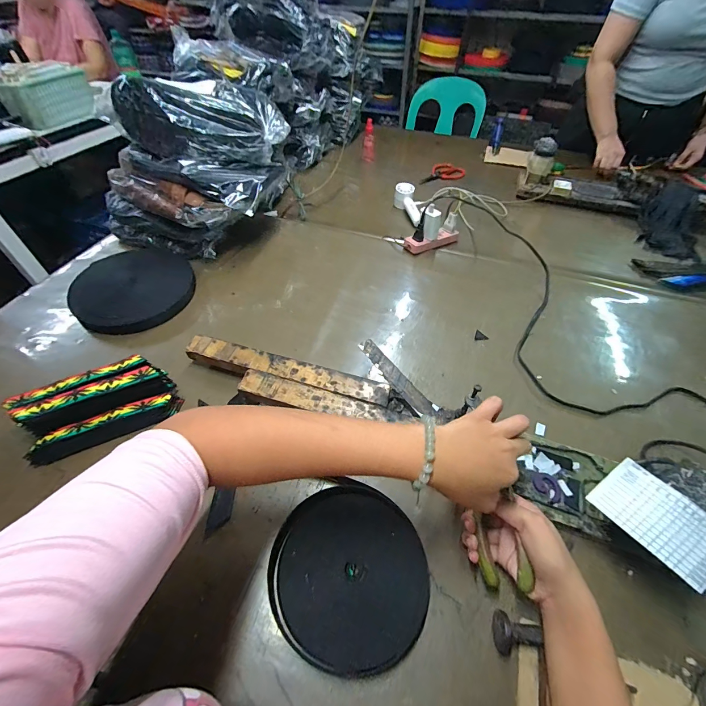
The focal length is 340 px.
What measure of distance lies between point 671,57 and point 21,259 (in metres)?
2.256

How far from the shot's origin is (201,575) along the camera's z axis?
37.5 centimetres

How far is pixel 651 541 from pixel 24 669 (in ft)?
1.518

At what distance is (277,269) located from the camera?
85.8 centimetres

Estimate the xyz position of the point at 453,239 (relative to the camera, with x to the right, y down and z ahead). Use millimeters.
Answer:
(240, -271, 801)

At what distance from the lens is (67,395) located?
1.494ft

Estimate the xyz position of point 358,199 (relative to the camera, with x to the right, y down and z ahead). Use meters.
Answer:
(0.019, -0.554, 1.216)

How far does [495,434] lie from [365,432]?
0.413 feet

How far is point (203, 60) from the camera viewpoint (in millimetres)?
749

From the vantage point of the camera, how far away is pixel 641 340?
0.609 m

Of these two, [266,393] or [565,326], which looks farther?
[565,326]

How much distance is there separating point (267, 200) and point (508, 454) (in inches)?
32.37

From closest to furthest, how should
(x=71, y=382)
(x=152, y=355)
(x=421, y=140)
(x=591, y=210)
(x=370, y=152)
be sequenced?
(x=71, y=382), (x=152, y=355), (x=591, y=210), (x=370, y=152), (x=421, y=140)

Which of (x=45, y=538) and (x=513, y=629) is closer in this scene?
(x=45, y=538)

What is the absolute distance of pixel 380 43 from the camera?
2.031 m

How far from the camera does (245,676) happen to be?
322 millimetres

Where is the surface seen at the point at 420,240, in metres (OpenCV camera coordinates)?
(0.156, -0.258, 0.775)

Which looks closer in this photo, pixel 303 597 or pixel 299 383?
pixel 303 597

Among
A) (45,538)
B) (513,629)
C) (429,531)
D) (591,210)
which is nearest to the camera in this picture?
(45,538)

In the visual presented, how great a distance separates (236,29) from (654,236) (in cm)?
122.5

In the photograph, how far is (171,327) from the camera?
0.630 meters

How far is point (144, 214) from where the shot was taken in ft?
2.384

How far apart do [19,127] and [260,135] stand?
110.2 centimetres
